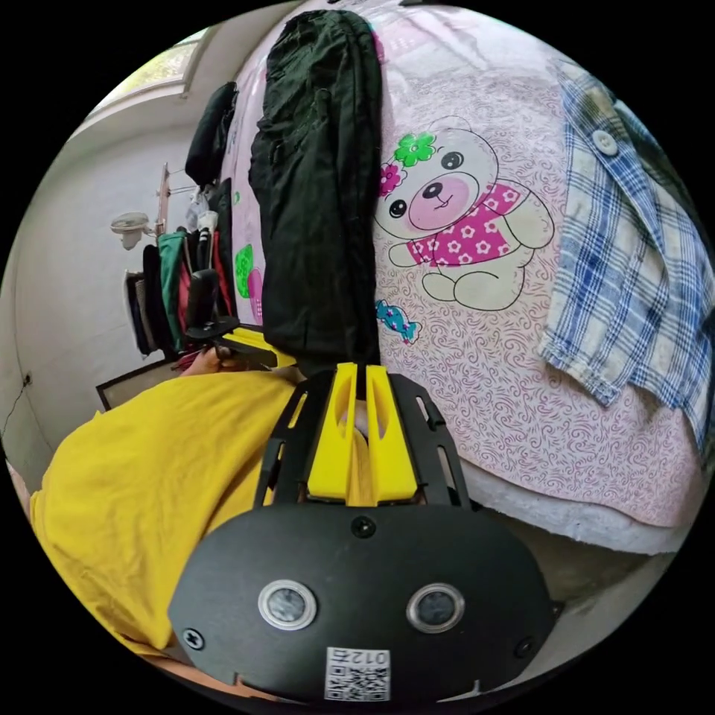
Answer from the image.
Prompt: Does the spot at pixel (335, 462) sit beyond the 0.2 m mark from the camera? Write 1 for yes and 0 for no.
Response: 0

